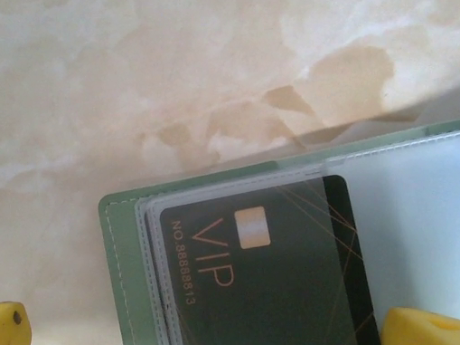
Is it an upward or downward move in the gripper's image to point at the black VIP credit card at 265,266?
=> up
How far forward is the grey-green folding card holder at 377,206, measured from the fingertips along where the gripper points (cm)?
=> 1.9 centimetres
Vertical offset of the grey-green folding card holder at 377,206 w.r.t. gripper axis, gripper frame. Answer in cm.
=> 2.5 centimetres up
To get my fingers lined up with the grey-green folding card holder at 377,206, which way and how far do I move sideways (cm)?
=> 4.8 centimetres to the right
